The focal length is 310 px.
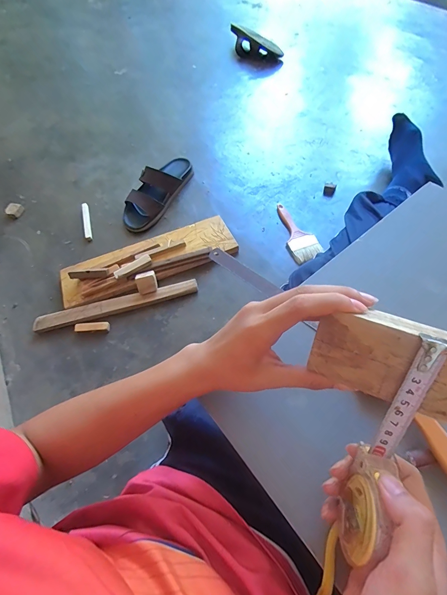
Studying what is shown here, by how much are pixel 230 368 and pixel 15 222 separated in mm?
885

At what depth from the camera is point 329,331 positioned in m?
0.24

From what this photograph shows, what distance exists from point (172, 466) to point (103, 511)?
92mm

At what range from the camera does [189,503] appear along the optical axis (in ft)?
1.14

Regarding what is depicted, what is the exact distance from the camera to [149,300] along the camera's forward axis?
26.77 inches

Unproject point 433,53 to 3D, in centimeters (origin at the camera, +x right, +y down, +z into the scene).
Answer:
(85.1, -99.2, 124.3)

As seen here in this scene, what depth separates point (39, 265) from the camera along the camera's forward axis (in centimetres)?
78.0

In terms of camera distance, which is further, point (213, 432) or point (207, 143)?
point (207, 143)

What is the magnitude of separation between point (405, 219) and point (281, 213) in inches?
15.18

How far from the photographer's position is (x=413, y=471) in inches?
9.66

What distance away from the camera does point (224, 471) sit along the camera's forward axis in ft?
1.27

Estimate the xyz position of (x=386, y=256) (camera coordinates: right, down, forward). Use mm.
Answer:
(222, -56, 424)

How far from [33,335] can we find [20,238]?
0.34 metres

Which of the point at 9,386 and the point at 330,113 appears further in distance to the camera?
the point at 330,113

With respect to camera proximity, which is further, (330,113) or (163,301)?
(330,113)

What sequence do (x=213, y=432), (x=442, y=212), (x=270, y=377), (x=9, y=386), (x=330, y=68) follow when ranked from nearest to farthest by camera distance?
(x=270, y=377), (x=213, y=432), (x=442, y=212), (x=9, y=386), (x=330, y=68)

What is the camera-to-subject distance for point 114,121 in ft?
3.57

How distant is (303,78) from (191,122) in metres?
0.51

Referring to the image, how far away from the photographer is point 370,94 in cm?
109.6

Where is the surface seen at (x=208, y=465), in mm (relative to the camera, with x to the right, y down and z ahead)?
(-19, 211, 398)

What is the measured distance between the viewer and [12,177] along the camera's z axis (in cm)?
100.0

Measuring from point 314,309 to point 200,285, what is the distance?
0.49 metres

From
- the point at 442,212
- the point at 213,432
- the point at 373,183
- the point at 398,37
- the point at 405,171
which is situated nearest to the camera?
the point at 213,432
